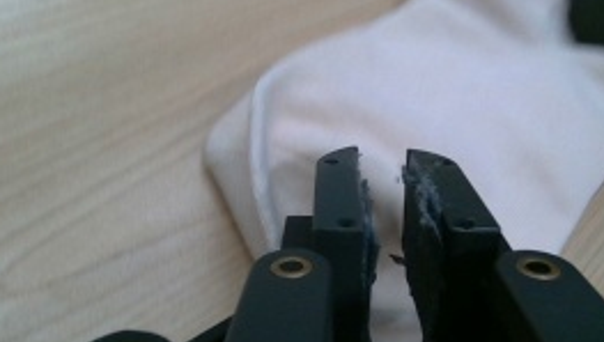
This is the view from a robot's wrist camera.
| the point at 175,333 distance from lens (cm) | 9.9 |
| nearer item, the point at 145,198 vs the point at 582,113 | point at 145,198 |
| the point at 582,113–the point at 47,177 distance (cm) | 16.0 |
